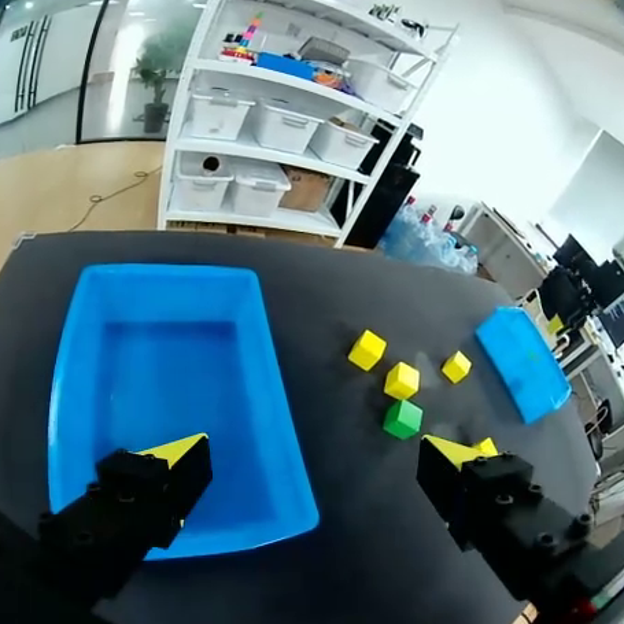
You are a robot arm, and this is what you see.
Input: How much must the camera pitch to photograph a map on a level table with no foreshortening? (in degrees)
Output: 48
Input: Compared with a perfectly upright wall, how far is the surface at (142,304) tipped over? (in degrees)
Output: 4
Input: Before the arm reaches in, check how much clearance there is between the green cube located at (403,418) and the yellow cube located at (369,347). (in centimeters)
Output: 5.4
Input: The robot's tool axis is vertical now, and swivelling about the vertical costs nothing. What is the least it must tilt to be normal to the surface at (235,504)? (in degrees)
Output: 2
